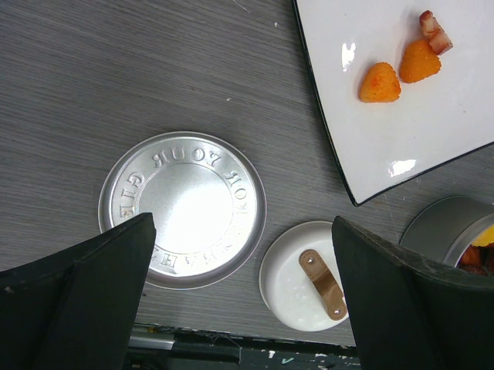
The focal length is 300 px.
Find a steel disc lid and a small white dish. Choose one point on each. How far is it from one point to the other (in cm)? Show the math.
Steel disc lid: at (201, 189), depth ≈ 26.4 cm
Small white dish: at (289, 293), depth ≈ 27.4 cm
Difference across the image ≈ 12.2 cm
Depth difference = 27.4 - 26.4 = 1.0 cm
Straight-line distance = sqrt(difference across the image^2 + depth difference^2) = sqrt(12.2^2 + 1.0^2) = 12.2 cm
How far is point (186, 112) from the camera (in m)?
0.249
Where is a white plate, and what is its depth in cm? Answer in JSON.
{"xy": [384, 144], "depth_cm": 27.6}
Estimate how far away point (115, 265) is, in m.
0.104
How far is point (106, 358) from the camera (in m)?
0.099
